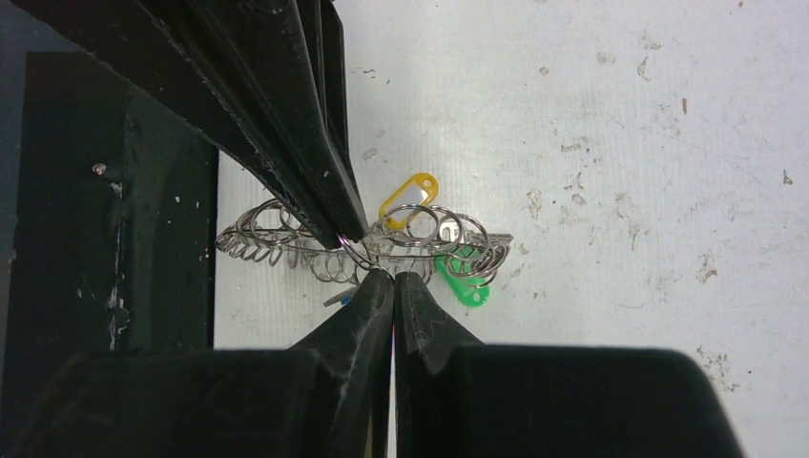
Question: Sweeping upward from the bottom border of the picture, would the green tag at 473,296 be reached before the yellow tag at 417,191?
Answer: Yes.

Question: If the gripper moved sideways into the green tag at 473,296, which side of the gripper, right or left, would lead into the contact, as the camera sees it?
Answer: Right.

Question: If this photo were flipped upside down, would the yellow tag at 417,191 appear below the green tag at 473,296?
Answer: Yes.

